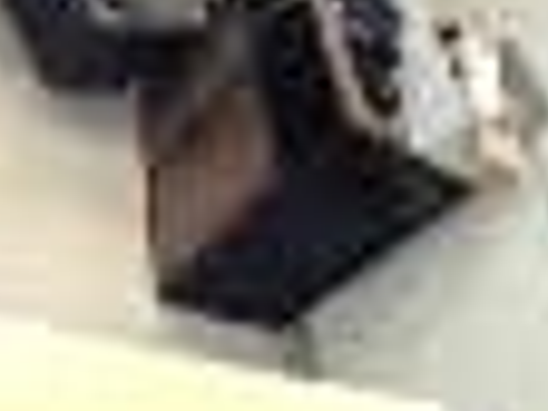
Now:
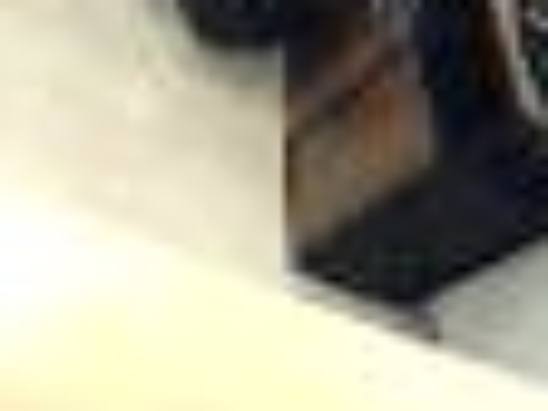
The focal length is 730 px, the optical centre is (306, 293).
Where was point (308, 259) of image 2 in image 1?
[173, 288]
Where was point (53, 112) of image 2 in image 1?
out of view
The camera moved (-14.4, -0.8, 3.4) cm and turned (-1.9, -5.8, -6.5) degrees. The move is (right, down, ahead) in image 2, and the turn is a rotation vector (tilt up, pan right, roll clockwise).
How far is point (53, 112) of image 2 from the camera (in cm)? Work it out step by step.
Same point in image 1: out of view, so can't triangulate
Depth by eye ≈ 146.2 cm
